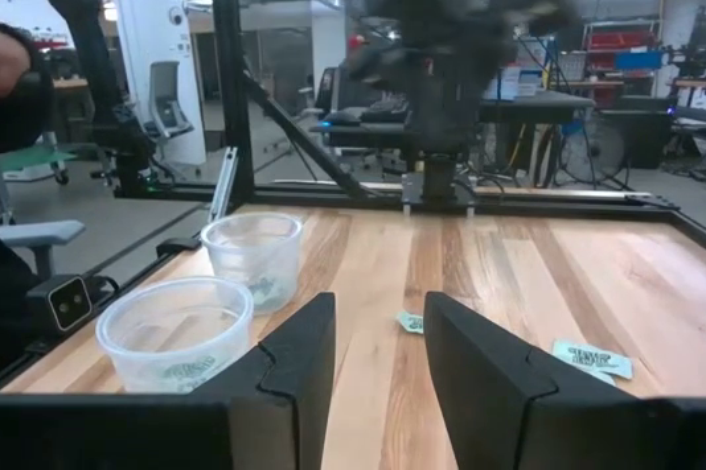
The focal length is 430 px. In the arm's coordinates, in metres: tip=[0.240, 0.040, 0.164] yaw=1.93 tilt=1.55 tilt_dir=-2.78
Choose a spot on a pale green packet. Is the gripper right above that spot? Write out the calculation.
Pale green packet: pixel (586, 357)
Spot straight below the gripper: below the image
Offset right in the image ~ 0.211 m
Offset up in the image ~ 0.217 m
Image right, in the arm's axes = (cos(yaw), sin(yaw)) = (cos(1.93), sin(1.93)) = (-0.352, 0.936)
Image up, in the arm's axes = (-sin(yaw), cos(yaw)) = (-0.936, -0.352)
Move = offset right * image right + offset up * image up = 0.211 * (-0.352, 0.936) + 0.217 * (-0.936, -0.352) = (-0.277, 0.121) m
New position = tip + move = (0.240, 0.040) + (-0.277, 0.121) = (-0.037, 0.161) m
Length of the move = sqrt((-0.277)**2 + 0.121**2) = 0.302 m
Lined up (within 0.02 m)? 0.302 >= 0.02, so no
